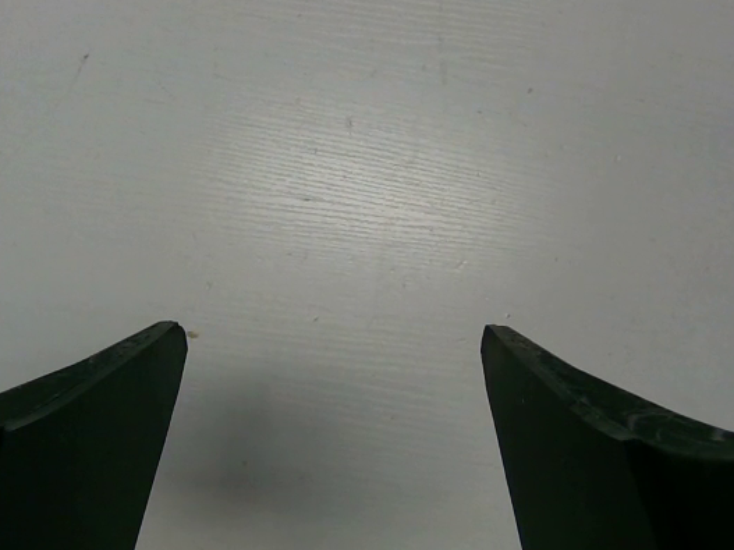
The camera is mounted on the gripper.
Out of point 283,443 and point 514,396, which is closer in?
point 514,396
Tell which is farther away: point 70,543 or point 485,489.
point 485,489
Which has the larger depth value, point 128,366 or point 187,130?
point 187,130
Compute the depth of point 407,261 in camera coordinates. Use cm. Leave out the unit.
32.7
